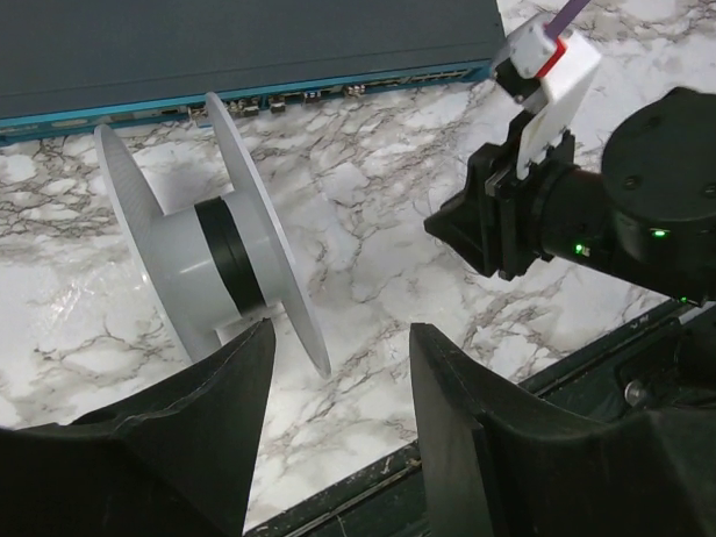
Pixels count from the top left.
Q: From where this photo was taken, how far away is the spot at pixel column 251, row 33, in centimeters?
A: 36.7
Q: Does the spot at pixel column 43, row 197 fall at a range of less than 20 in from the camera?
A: Yes.
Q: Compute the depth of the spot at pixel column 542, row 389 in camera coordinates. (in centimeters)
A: 48.3
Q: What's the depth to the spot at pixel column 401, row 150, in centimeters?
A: 44.4
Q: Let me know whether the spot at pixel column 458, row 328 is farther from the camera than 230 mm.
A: Yes.
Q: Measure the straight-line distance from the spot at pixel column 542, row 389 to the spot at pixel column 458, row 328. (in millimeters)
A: 122
